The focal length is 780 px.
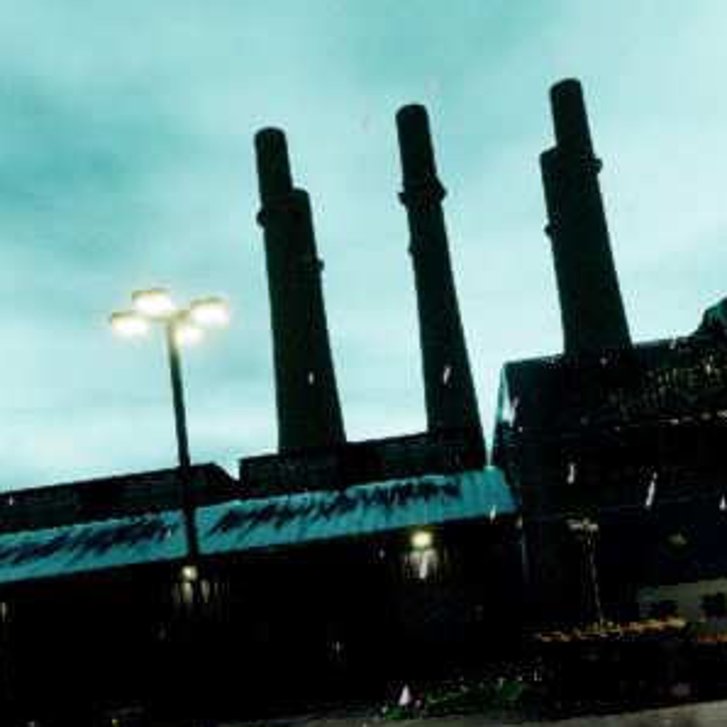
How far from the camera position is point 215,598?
102ft

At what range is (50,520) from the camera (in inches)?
1438

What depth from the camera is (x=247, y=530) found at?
2790cm

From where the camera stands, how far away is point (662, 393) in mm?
24047

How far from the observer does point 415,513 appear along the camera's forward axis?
1043 inches

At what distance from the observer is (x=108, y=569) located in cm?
2592

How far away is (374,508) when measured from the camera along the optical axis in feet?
92.2

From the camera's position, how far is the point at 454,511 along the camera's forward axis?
26.0 m
